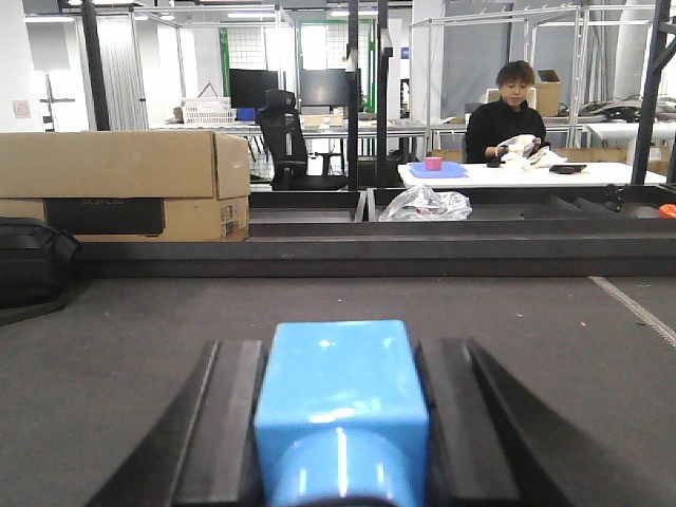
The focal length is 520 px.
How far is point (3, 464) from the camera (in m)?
0.543
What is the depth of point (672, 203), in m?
1.822
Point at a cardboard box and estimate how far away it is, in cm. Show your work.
Location: (144, 185)
Edges: (125, 132), (125, 240)
Apparent size = 240 − 132 = 108 px
True size ≈ 21.1 cm
Distance from the camera = focal length × true size ÷ apparent size = 520 × 21.1 ÷ 108 = 101.6 cm
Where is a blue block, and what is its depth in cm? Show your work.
Location: (341, 423)
Edges: (256, 413), (427, 413)
Apparent size = 427 − 256 = 171 px
True size ≈ 2.7 cm
Distance from the camera = focal length × true size ÷ apparent size = 520 × 2.7 ÷ 171 = 8.2 cm
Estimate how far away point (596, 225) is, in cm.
124.2
